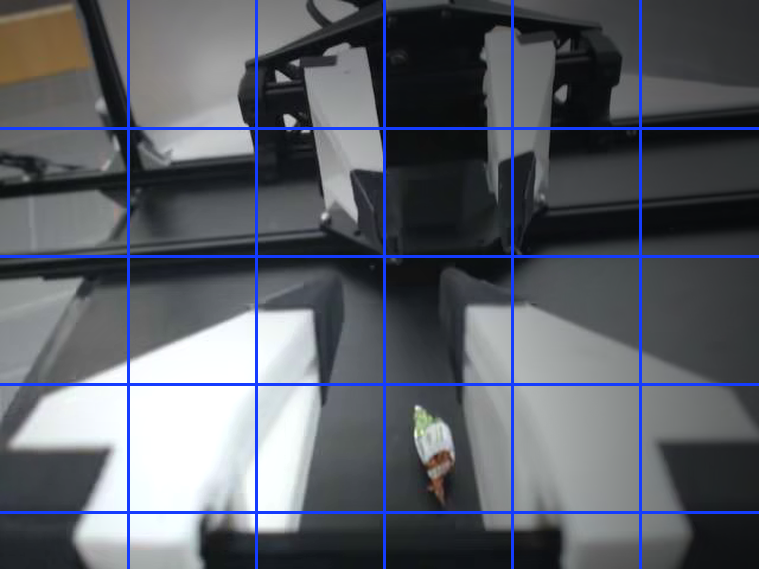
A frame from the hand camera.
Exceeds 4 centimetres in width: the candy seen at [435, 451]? no
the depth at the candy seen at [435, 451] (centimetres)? 44.7
